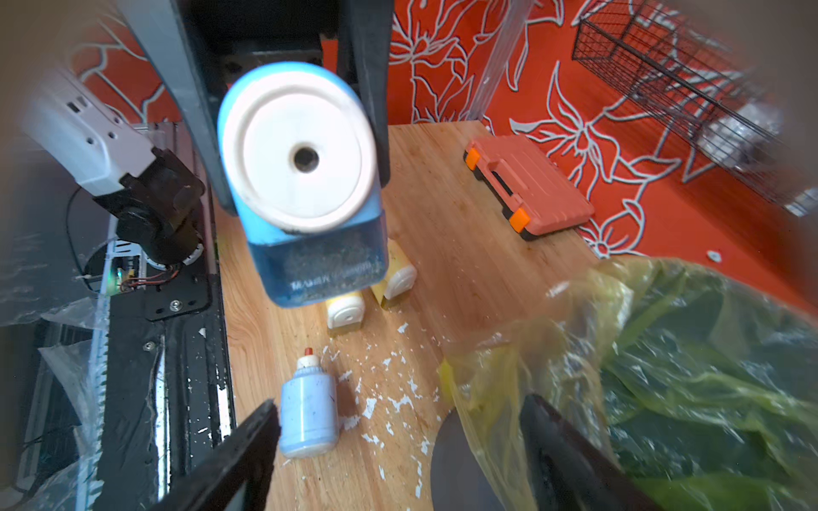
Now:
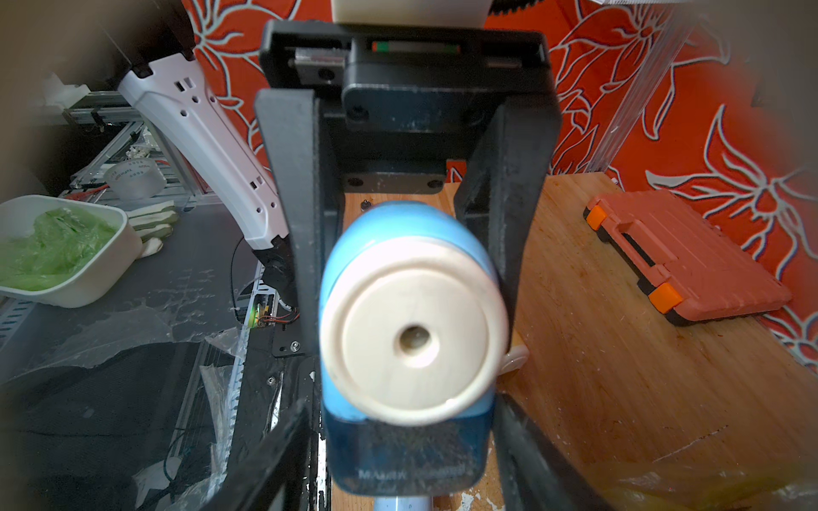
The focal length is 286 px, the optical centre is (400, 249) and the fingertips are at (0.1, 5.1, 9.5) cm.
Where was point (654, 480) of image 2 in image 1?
[498, 338]
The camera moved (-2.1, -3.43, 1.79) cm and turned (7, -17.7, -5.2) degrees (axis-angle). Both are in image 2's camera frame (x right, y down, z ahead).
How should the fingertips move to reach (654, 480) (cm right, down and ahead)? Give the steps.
Same point in image 1: (498, 338)
Lens distortion: small, but non-square pixels can throw off triangulation
Estimated depth ≈ 22.3 cm
Right of the camera ≈ 19.9 cm
Down from the camera ≈ 16.9 cm
Offset = (right, down, depth) - fingertips = (19.9, 16.9, 22.3) - (0.1, 5.1, 9.5) = (19.8, 11.8, 12.8) cm
Between the fingers? no
